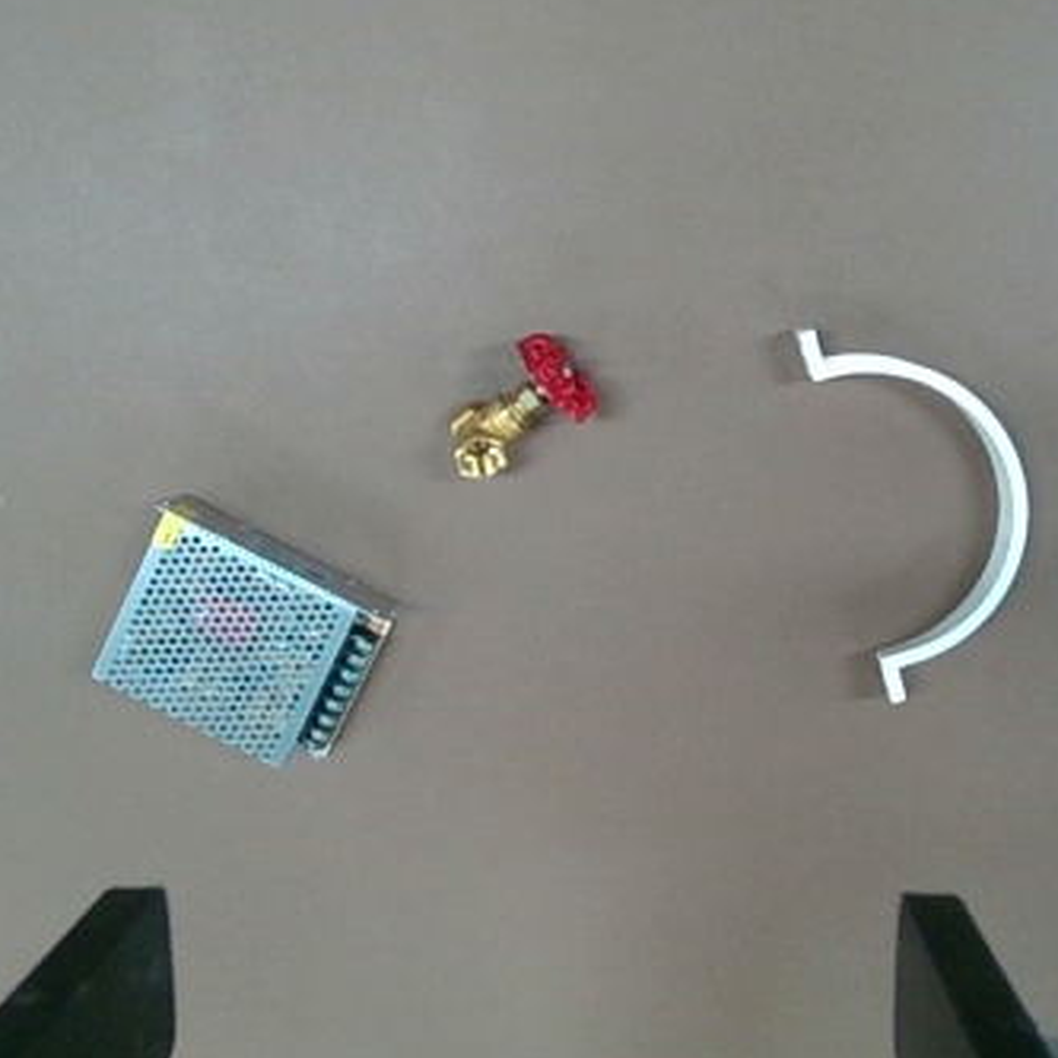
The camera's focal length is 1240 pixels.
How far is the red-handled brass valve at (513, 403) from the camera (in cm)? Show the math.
Real span ≈ 7.2 cm
Edges: (454, 440), (574, 367)
Span in the image = √((574 - 454)² + (440 - 367)²) = 140 px
Distance = focal length · real span / span in the image = 1240 · 7.2 / 140 = 63.8 cm
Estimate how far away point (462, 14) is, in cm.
61.1
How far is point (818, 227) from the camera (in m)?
0.622
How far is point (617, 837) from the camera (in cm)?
67.9
